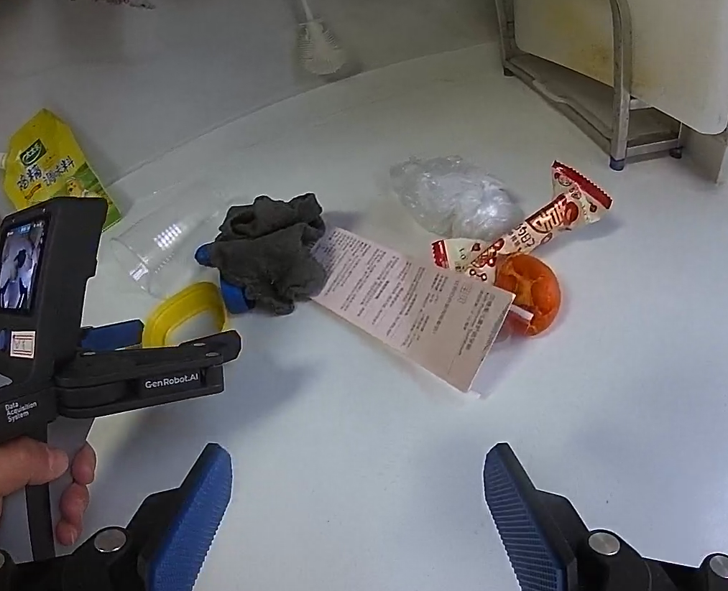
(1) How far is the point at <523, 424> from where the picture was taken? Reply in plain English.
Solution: The camera is separated from the point at <523, 424> by 20.9cm.
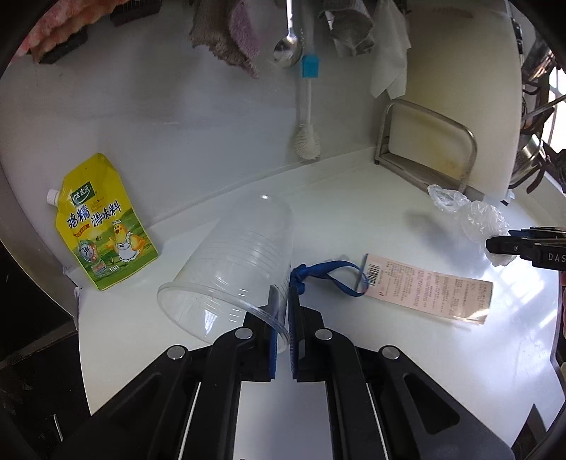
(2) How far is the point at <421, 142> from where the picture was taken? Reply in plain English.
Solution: The camera is separated from the point at <421, 142> by 33.6cm.
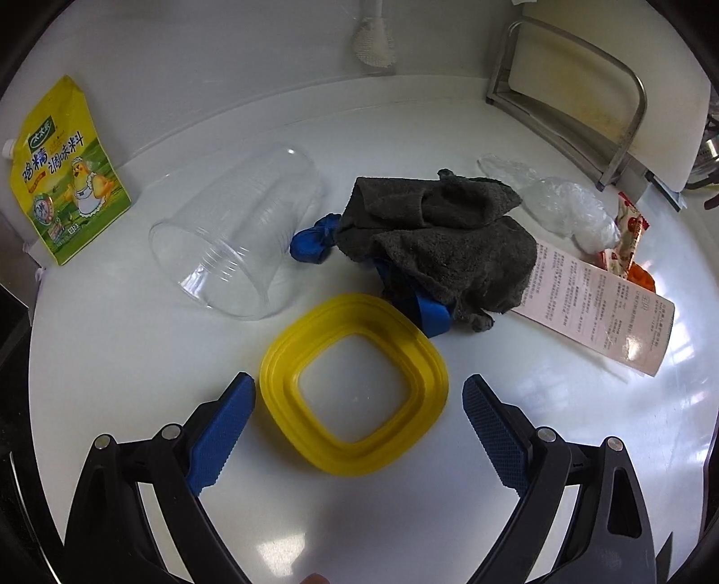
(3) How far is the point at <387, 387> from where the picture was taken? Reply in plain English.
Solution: The camera is separated from the point at <387, 387> by 12.5cm.
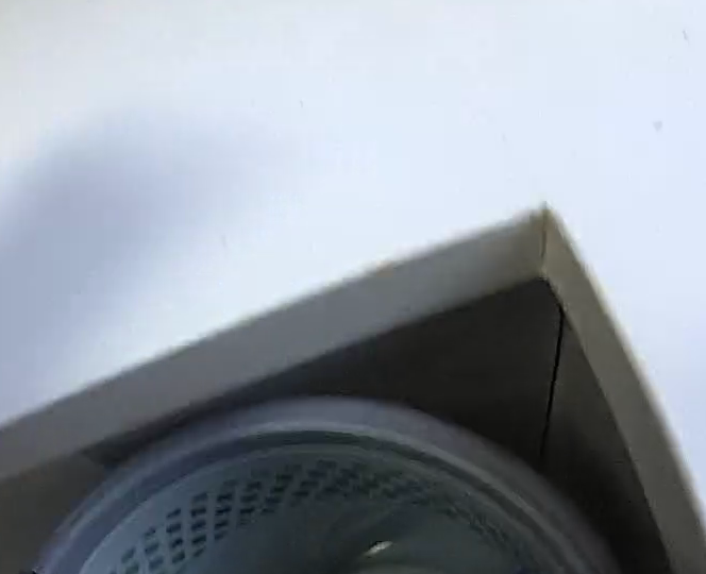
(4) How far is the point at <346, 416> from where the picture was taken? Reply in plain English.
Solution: The camera is separated from the point at <346, 416> by 23.1cm.
